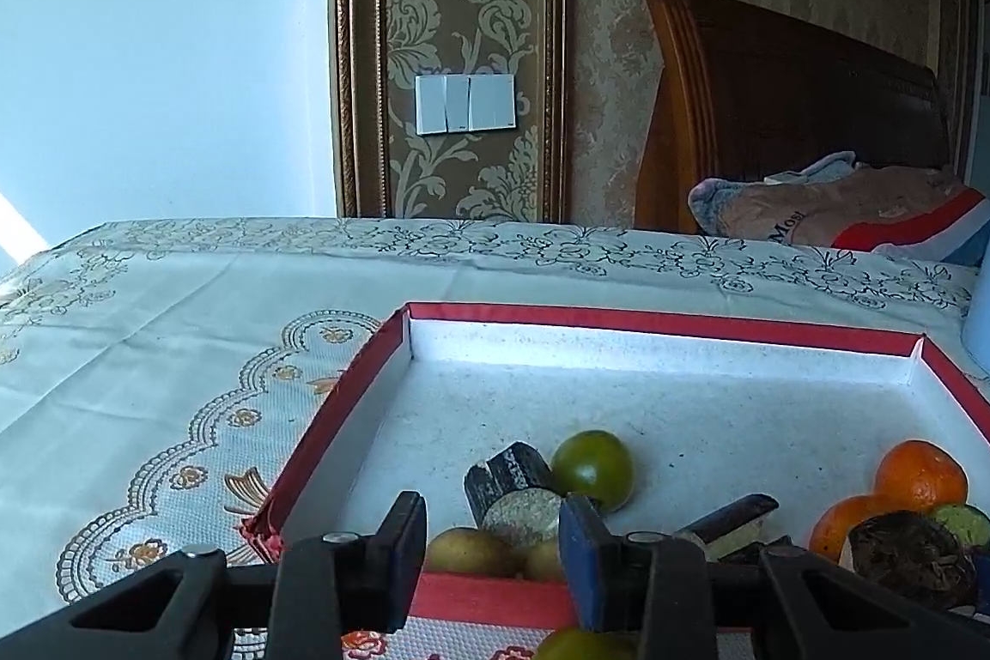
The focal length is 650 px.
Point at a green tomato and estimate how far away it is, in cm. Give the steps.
Pixel: (592, 469)
Opposite edges: (559, 447), (634, 488)
Span in the image = sqrt((634 - 559)**2 + (488 - 447)**2) = 85 px
Real span ~ 3.4 cm
Depth = focal length * real span / span in the image = 650 * 3.4 / 85 = 26.0 cm
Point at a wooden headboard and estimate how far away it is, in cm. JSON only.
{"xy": [783, 117], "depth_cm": 129.7}
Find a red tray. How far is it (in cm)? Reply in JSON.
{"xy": [658, 321], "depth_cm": 34.4}
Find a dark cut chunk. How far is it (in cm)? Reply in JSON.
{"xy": [513, 499], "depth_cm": 21.7}
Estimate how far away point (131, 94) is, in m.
0.713
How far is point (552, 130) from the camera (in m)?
1.041
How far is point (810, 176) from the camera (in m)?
1.327
